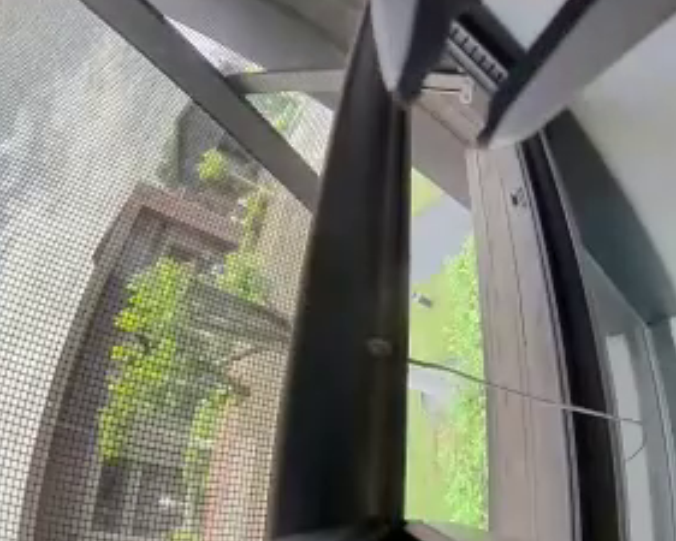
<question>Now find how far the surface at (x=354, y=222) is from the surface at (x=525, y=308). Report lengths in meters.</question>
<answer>0.242 m</answer>
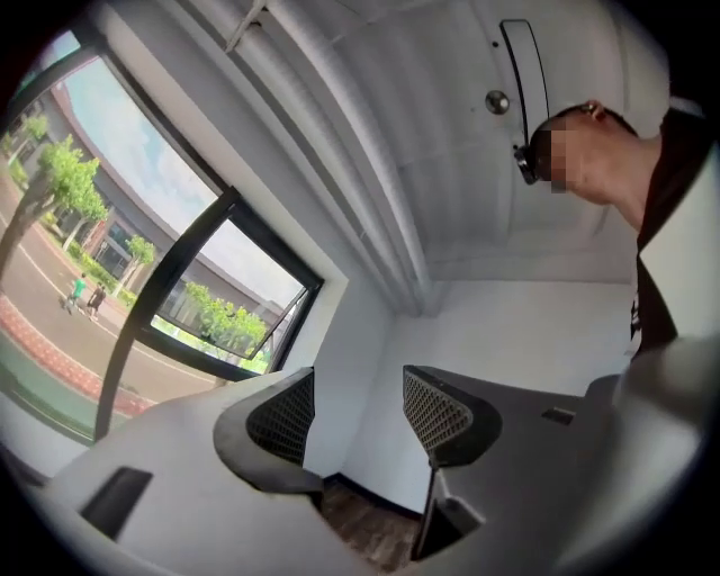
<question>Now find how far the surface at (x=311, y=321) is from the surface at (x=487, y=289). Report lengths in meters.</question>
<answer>1.905 m</answer>
